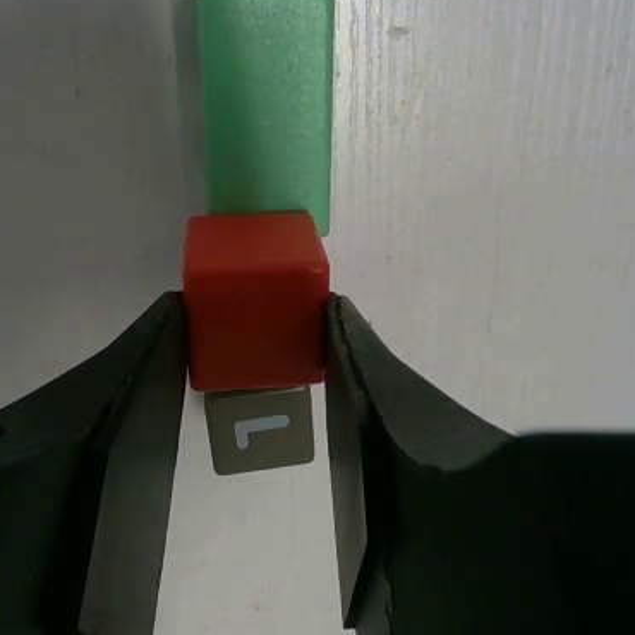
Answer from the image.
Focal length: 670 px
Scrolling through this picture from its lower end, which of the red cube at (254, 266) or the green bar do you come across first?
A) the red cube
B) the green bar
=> A) the red cube
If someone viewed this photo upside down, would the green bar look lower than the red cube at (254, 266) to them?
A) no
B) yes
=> B) yes
